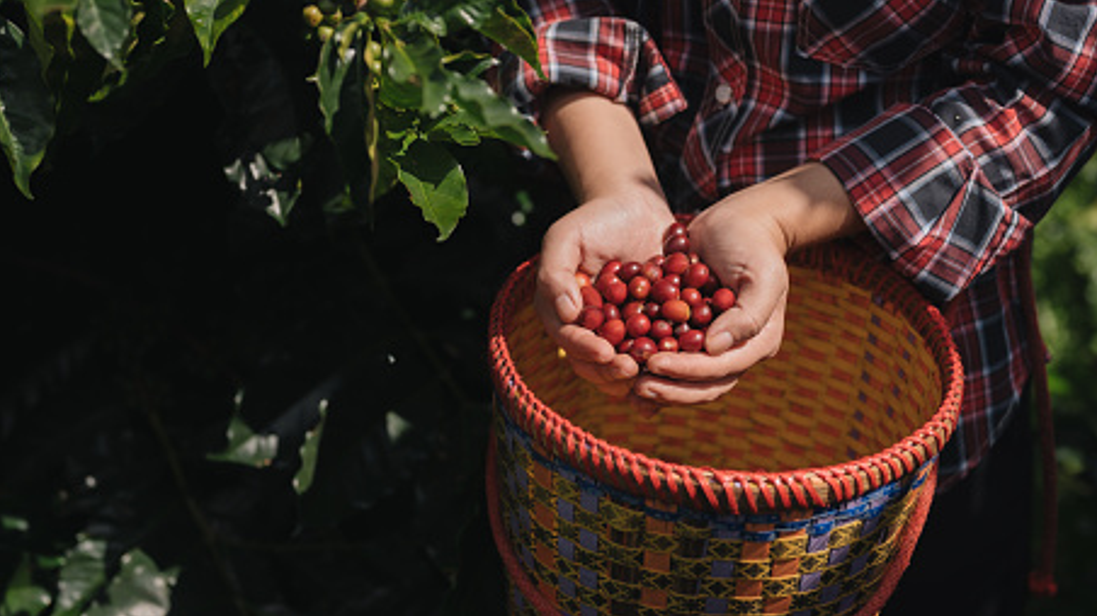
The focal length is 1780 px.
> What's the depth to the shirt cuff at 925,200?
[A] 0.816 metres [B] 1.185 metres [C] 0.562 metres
[B]
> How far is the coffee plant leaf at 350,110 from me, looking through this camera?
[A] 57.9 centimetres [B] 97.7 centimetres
[B]
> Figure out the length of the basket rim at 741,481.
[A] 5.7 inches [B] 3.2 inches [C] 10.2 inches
[C]
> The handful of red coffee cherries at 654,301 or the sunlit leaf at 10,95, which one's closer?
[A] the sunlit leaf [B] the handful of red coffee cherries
[A]
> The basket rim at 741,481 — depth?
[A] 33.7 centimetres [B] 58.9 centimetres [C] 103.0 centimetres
[C]
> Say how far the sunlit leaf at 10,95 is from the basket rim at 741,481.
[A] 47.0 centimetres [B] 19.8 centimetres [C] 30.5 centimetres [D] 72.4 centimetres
[A]
